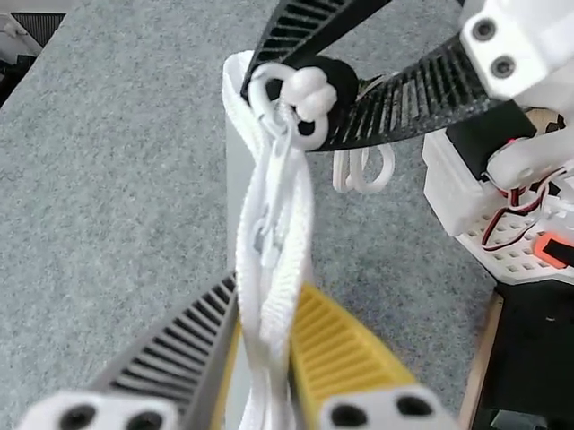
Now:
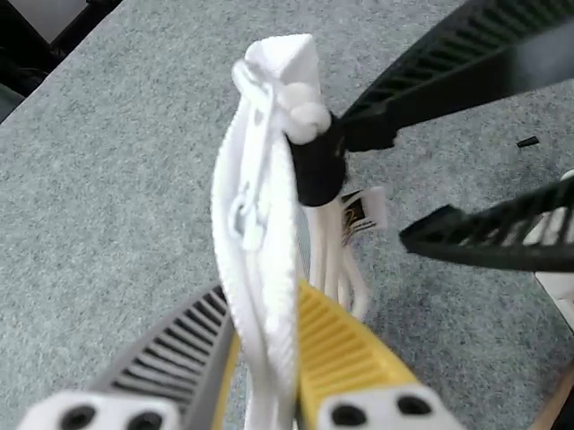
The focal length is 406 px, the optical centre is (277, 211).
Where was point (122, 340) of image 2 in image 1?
hidden
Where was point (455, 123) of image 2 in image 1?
hidden
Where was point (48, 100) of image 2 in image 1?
out of view
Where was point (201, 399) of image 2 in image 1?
on the gripper
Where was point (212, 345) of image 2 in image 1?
on the gripper
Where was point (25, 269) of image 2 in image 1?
out of view
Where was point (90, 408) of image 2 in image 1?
on the gripper
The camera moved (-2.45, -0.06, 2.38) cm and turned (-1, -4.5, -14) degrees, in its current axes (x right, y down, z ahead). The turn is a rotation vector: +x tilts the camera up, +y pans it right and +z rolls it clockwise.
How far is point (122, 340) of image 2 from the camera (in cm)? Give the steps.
In image 1: hidden, so can't triangulate
Depth: about 30.0 cm
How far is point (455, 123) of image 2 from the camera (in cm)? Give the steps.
In image 1: hidden, so can't triangulate
Depth: about 29.5 cm
